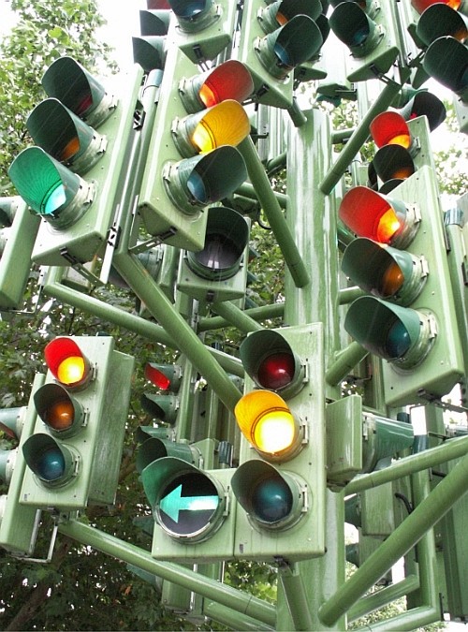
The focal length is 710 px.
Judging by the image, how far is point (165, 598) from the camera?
14.7 feet

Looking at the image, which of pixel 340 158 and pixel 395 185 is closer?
pixel 395 185

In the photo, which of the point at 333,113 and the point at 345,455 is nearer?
the point at 345,455

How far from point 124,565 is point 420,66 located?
250 inches

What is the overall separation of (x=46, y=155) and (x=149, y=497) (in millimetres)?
1551

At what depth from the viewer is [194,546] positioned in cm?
289

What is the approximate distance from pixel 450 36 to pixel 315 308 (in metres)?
1.93

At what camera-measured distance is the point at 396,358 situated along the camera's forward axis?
2.95 meters

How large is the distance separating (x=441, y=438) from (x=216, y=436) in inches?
74.6

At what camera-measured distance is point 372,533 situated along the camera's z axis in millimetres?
4855

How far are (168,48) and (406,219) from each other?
1876 mm

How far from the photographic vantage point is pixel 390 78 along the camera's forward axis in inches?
201

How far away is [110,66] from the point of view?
1098 centimetres

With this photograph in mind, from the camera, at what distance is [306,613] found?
353 cm

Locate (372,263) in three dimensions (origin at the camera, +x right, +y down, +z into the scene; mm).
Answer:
(631, -238, 3213)

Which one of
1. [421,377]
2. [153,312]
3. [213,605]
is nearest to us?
[421,377]

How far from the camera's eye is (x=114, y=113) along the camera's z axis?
11.4 feet

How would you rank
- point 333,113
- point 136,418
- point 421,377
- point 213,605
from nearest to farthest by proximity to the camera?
point 421,377, point 213,605, point 136,418, point 333,113

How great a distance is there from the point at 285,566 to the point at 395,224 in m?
1.56

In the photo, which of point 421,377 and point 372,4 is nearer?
point 421,377

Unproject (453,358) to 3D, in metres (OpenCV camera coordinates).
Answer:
(0.85, 0.16, 2.75)

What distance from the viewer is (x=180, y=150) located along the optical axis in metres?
3.33

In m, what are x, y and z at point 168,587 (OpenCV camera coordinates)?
(-0.42, 1.74, 4.55)
